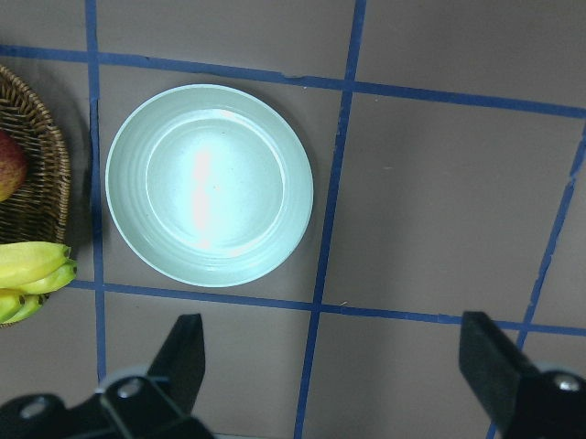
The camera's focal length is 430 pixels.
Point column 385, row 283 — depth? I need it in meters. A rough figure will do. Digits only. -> 0.47
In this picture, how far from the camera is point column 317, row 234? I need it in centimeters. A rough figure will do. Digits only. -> 45
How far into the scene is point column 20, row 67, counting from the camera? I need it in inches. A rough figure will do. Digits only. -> 16
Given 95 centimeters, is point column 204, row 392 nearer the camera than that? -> yes
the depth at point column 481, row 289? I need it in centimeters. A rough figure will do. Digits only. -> 47
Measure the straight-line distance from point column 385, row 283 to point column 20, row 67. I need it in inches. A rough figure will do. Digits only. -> 16
